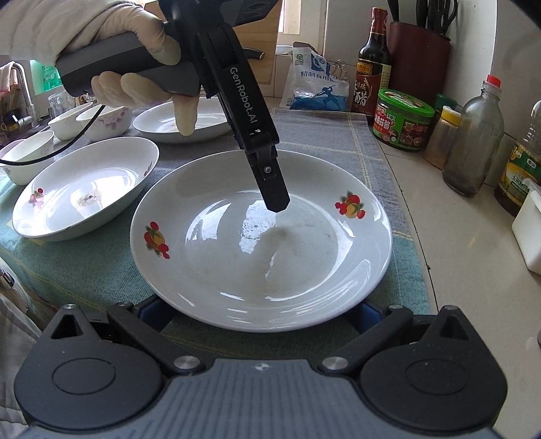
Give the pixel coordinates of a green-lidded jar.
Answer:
(402, 123)

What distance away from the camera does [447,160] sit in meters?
0.27

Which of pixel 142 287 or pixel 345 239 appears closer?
pixel 142 287

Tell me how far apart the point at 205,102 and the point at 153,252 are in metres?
0.36

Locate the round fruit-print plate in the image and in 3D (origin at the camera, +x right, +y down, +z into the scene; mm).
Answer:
(260, 237), at (-2, 4, 183)

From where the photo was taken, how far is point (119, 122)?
33.0 cm

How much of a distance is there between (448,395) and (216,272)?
0.475ft

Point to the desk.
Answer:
(466, 257)

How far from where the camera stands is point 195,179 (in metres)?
0.21

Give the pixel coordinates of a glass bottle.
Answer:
(473, 138)

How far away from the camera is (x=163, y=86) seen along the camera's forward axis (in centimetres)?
14.9

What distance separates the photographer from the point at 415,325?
0.08m

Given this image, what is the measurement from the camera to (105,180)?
9.55 inches

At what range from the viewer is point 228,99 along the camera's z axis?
117 mm

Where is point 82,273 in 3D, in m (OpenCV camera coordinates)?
(-0.141, 0.032, 0.158)

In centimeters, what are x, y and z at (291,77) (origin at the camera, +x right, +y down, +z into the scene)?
(5.8, -31.9, 44.4)

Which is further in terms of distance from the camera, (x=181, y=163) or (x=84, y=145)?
(x=84, y=145)

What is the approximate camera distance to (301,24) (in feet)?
1.53

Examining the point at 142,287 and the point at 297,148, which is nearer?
the point at 142,287

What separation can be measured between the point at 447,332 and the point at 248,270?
12.2cm

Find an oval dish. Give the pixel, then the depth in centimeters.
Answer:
(84, 188), 23.3 centimeters

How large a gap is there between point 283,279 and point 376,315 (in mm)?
72
